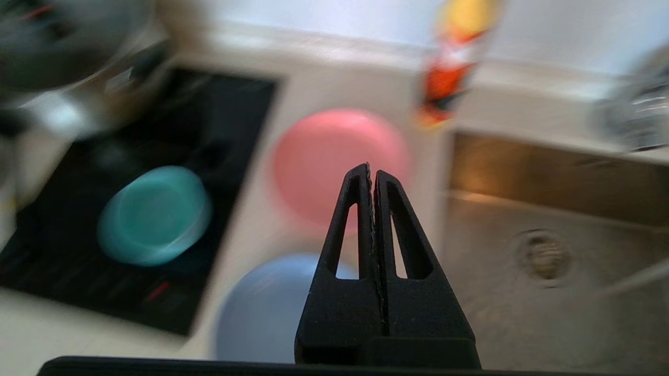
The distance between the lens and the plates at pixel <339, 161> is 52.6 centimetres.
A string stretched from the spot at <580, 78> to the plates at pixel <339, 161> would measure 40.6 centimetres.
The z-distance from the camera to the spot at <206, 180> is 51.8 centimetres.
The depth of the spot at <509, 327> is 61.8 centimetres.
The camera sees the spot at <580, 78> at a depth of 53.2 centimetres.
